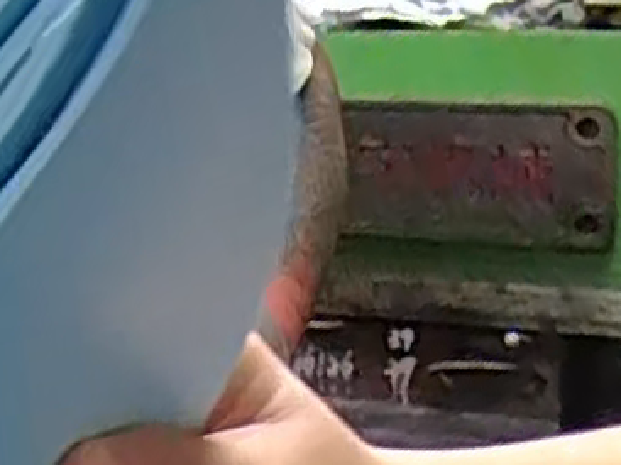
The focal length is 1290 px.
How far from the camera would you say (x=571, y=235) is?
3.646ft

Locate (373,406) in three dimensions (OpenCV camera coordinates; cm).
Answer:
(5.7, 16.2, 121.8)

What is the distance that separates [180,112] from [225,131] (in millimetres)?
12

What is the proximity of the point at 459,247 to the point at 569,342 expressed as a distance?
132 mm

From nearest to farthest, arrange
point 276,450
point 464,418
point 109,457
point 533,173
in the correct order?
1. point 109,457
2. point 276,450
3. point 533,173
4. point 464,418

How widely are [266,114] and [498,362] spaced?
38.50 inches

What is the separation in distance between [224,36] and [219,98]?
0.062ft

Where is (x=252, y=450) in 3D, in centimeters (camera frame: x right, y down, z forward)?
(-1.3, 4.8, 28.5)

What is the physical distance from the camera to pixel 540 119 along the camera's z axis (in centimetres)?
107.8

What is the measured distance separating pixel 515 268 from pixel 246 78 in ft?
3.098

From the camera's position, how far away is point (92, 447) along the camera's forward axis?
0.253 meters

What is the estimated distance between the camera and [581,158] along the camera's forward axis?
108.6 cm

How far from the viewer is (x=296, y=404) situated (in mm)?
303

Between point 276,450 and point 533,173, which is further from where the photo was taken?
point 533,173

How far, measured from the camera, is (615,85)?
105.7 cm

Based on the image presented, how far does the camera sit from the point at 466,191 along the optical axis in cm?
111.1

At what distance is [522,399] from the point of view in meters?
1.201

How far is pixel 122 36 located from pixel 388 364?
109.1cm

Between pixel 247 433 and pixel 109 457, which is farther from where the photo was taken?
pixel 247 433

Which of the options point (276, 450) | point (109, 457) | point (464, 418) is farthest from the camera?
point (464, 418)

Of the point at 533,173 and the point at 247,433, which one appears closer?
the point at 247,433

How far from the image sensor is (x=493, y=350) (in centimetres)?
116.7

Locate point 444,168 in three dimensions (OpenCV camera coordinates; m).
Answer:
(0.113, -0.055, 1.105)
